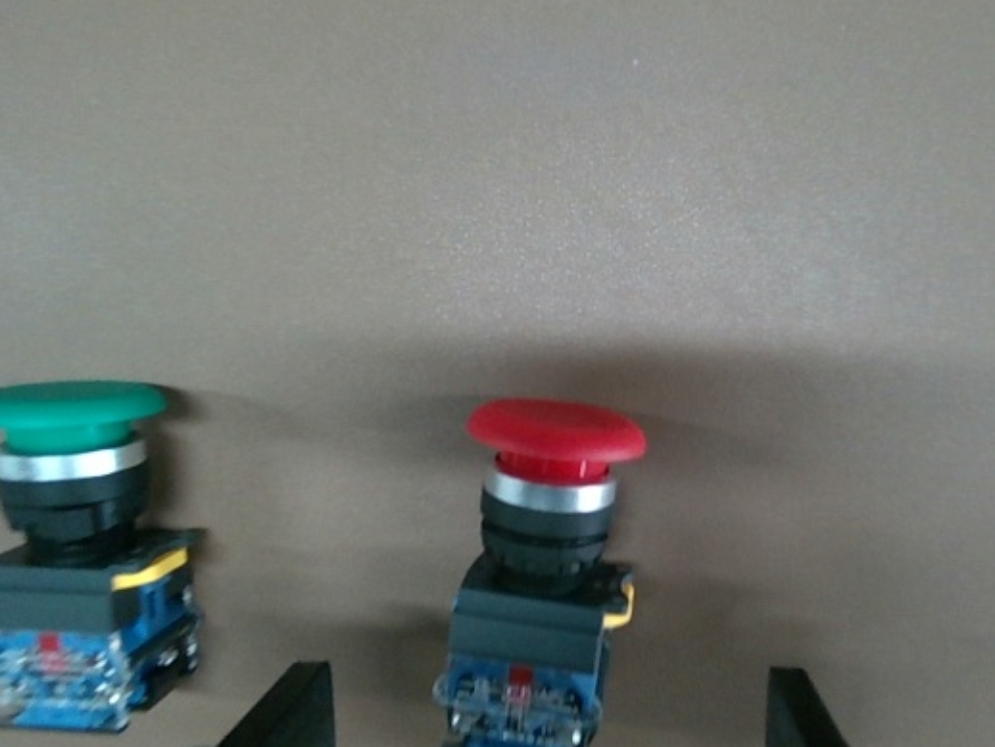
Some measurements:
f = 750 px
[request] If the frame were rotated by one half-turn, where would the red button at (548, 440) sit relative to the green-capped button at (56, 417), left or right?
[reply] left
[request] After turning the printed photo 360 degrees, which side of the red button at (548, 440) is the green-capped button at (56, 417) on, right or left?
[reply] left
